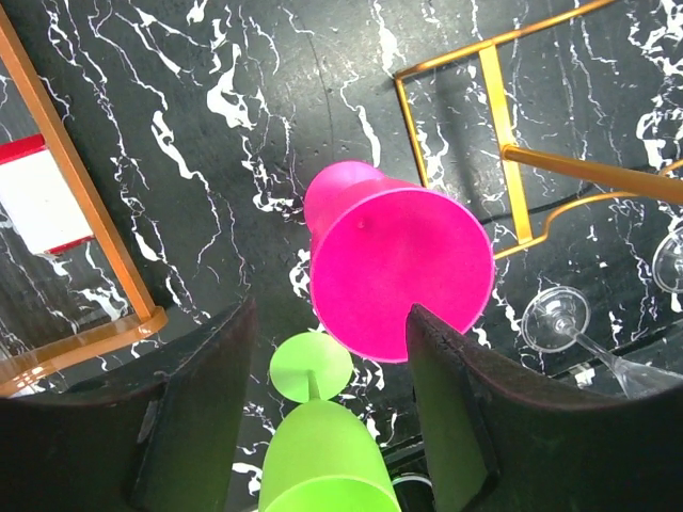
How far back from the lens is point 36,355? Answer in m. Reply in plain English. Its depth is about 0.331m.
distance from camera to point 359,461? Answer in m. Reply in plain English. The depth is 0.230m.
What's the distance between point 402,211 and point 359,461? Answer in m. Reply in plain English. The distance is about 0.147m.
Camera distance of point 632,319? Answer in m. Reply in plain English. Roughly 0.409m.
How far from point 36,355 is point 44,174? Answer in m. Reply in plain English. I'd say 0.148m.
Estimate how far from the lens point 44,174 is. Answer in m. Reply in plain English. 0.287m or so.
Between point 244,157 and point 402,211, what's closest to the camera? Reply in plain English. The closer one is point 402,211.
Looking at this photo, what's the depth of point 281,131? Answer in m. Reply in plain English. 0.317m or so.
